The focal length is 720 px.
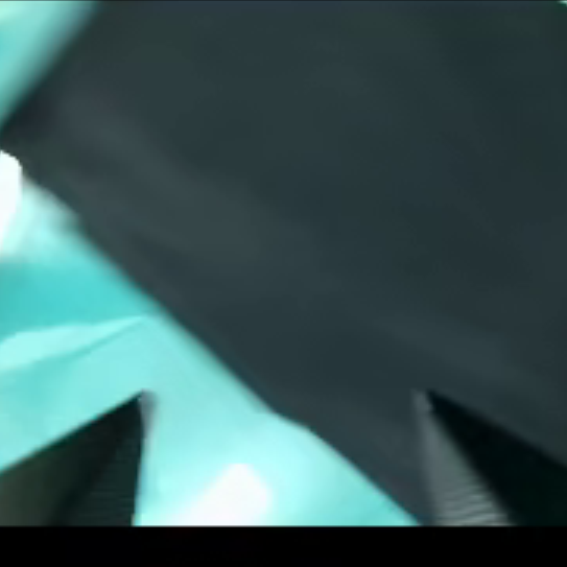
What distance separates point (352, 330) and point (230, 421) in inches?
3.34

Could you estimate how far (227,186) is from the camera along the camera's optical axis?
0.341 meters

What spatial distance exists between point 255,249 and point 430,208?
86 millimetres

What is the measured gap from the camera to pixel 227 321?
0.345 m

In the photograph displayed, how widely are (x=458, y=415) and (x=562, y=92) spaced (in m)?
0.158

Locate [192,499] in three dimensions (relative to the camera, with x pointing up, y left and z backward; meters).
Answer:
(-0.113, 0.047, -0.370)

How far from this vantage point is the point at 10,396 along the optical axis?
462mm

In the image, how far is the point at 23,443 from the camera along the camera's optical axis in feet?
1.513

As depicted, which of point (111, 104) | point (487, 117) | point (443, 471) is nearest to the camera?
point (443, 471)

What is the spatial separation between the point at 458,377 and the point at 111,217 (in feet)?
0.670

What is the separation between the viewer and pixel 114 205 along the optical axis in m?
0.382

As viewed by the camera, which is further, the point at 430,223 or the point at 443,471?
the point at 430,223

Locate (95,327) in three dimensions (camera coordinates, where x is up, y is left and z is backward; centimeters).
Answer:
(-2.5, 10.7, -40.3)

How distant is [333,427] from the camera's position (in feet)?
1.031

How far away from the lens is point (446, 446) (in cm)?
14.2

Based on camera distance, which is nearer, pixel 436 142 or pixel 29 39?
pixel 436 142

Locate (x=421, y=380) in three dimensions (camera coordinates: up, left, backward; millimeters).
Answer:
(-39, -55, -288)

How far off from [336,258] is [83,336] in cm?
17.7

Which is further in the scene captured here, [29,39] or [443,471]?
[29,39]

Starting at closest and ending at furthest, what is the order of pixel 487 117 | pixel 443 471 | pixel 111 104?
pixel 443 471 < pixel 487 117 < pixel 111 104

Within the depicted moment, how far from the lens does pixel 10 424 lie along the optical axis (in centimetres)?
46.7

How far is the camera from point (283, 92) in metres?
0.321

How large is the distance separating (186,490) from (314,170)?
18.0 centimetres
